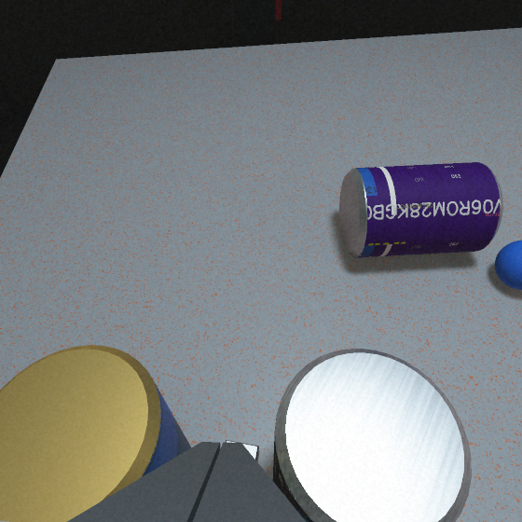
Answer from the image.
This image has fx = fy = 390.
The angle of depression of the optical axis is 51 deg.
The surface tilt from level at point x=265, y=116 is 0 deg.
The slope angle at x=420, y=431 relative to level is 0 deg.
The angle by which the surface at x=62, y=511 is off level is 0 deg.
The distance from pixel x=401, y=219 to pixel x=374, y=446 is 189 millimeters.
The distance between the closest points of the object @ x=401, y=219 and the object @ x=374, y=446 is 125 millimeters.
